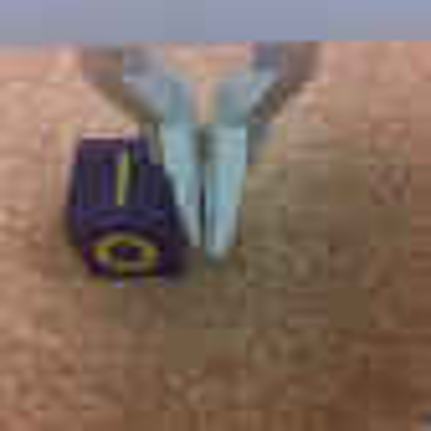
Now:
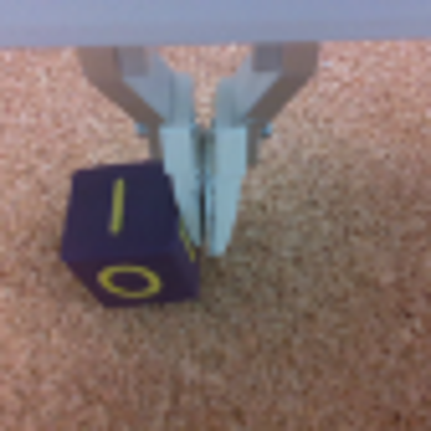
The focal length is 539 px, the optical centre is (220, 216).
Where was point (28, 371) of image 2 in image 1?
out of view
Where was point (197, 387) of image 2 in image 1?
[28, 346]
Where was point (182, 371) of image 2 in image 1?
[14, 333]
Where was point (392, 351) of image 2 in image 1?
[223, 301]
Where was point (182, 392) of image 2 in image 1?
[12, 352]
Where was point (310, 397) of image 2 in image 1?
[139, 349]
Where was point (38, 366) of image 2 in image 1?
out of view
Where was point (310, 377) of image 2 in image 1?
[141, 330]
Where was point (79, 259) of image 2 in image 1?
moved
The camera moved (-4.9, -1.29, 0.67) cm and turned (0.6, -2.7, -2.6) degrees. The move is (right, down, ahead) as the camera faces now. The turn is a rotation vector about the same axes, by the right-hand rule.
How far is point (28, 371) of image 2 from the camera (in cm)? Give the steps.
Same point in image 1: out of view, so can't triangulate
Depth ≈ 17.7 cm
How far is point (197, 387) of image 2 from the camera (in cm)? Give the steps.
Same point in image 1: (28, 346)
Lens distortion: small
Corrected for the turn = (28, 346) rotated by (-0.6, 2.7, 2.6) degrees = (50, 342)
Shift in x = 50 - 197 = -147 px
Pixels from centre = 50 - 220 = -170 px
Depth = (focal length · move right - pixels from centre · move ahead) / shift = (539 · (-4.9) - (-170) · 0.67) / (-147) = (-2641.1 - (-113.9)) / (-147) = -2527.2 / (-147) = 17.2 cm
